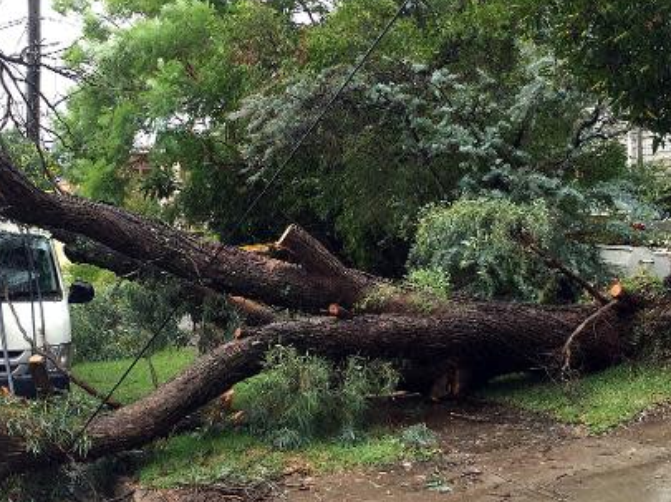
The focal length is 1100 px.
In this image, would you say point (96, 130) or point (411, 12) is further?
point (96, 130)

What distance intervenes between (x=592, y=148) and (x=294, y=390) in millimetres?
5431

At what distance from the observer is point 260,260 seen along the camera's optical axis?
374 inches

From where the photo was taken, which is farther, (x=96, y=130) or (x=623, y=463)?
(x=96, y=130)

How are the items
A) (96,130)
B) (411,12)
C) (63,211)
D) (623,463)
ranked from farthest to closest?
(96,130)
(411,12)
(63,211)
(623,463)

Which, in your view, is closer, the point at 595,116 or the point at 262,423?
the point at 262,423

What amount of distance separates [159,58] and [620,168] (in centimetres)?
793

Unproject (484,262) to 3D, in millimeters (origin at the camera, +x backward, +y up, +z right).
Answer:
(-9778, -100, 1322)

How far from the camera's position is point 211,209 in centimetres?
1591

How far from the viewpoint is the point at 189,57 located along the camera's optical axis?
56.6 feet

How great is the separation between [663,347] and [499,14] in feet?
16.3

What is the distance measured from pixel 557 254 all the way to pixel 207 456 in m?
4.32

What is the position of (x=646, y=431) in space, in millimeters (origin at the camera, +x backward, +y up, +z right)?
(-7813, -1265, 2187)

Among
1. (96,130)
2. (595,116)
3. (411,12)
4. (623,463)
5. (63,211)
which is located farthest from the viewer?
(96,130)

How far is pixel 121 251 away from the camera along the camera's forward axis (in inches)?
355

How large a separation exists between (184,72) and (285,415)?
9.47 m

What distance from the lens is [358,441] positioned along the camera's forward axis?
8.07 m

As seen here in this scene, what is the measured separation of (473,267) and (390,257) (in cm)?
384

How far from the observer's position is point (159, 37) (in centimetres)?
1715

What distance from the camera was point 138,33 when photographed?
1719 cm

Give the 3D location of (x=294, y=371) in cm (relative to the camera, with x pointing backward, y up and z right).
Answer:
(-811, -88, -30)

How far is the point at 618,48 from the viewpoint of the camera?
23.0ft

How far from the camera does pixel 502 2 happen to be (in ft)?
43.6
